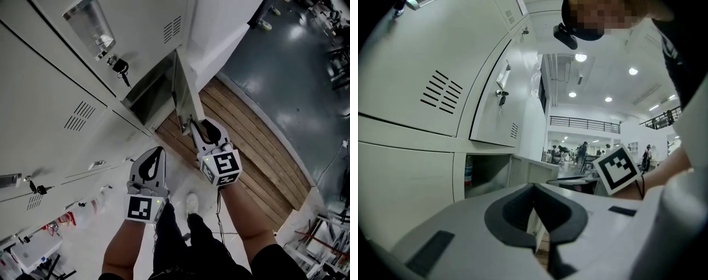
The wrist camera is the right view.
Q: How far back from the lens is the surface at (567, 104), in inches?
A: That's 239.7 in.
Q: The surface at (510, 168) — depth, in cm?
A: 39.8 cm from the camera.
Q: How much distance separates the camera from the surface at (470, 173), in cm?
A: That's 32.6 cm.
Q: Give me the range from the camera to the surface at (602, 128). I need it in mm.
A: Depth: 5240 mm.
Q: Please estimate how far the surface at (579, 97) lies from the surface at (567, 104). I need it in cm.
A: I'd say 104.2 cm.
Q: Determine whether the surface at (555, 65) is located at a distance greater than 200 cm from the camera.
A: yes
